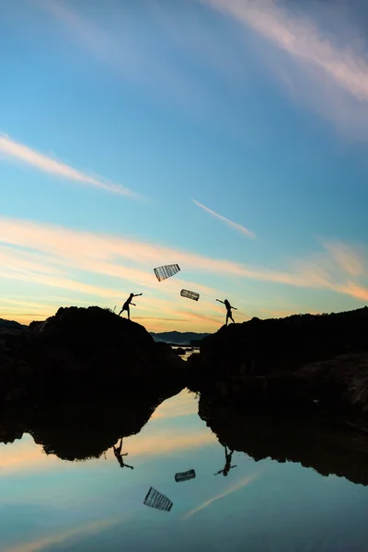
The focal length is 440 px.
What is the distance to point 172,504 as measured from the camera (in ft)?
24.0

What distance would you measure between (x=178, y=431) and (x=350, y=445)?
5032 millimetres

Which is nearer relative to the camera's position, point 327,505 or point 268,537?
point 268,537

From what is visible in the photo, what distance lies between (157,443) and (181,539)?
19.7 feet

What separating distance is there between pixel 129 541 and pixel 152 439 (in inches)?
255

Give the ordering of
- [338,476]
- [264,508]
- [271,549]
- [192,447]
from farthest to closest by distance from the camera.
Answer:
[192,447] > [338,476] > [264,508] > [271,549]

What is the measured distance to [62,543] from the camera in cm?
595

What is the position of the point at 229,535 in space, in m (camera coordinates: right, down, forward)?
(0.63, 3.57, 6.12)

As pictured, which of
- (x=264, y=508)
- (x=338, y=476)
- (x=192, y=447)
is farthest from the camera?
(x=192, y=447)

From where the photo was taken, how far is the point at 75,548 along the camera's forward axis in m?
5.77

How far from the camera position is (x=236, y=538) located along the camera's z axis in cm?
603

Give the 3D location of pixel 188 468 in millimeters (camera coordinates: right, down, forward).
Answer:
(89, 4141, 9555)

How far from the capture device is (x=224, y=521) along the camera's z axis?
6.64m

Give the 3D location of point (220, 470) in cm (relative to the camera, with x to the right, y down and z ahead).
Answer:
(76, 409, 935)

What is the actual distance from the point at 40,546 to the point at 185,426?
892cm

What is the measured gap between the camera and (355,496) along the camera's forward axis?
7.71 metres

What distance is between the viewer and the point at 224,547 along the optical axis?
577cm

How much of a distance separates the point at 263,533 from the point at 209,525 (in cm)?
79

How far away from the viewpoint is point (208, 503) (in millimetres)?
7426

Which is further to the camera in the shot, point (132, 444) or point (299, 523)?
point (132, 444)

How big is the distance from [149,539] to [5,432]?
7941mm

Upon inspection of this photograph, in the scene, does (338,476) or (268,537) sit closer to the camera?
(268,537)

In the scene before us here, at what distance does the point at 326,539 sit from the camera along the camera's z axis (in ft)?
19.7
